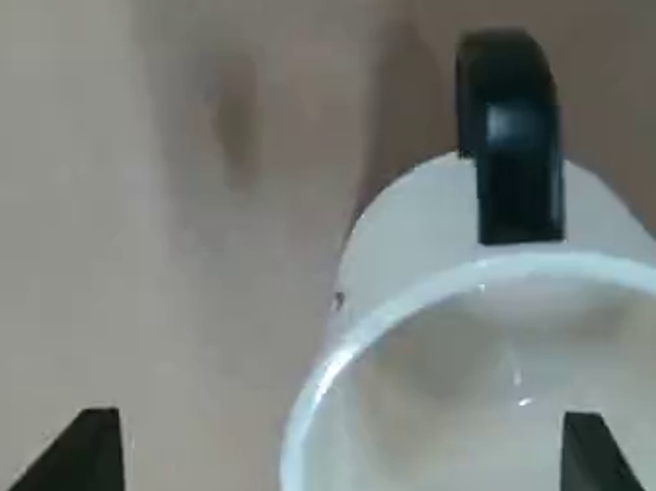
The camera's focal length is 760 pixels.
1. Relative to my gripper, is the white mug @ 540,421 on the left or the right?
right
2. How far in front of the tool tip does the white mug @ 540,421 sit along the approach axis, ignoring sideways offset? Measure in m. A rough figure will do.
0.05
